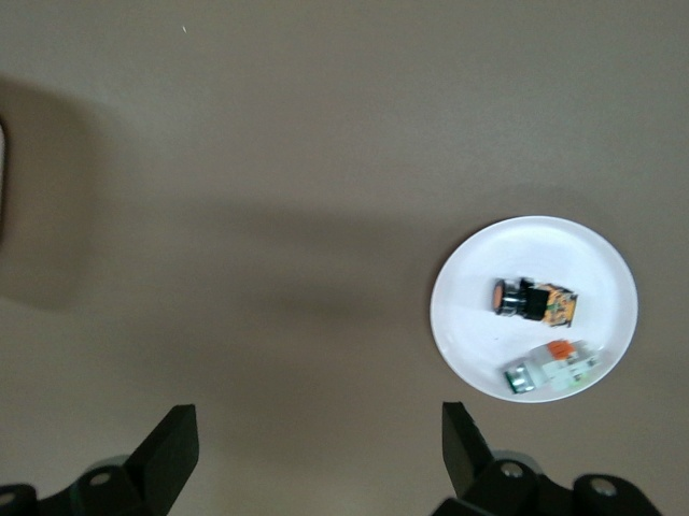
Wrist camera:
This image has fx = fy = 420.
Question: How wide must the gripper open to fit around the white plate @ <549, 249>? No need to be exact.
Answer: roughly 19 cm

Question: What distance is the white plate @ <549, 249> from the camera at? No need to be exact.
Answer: roughly 39 cm

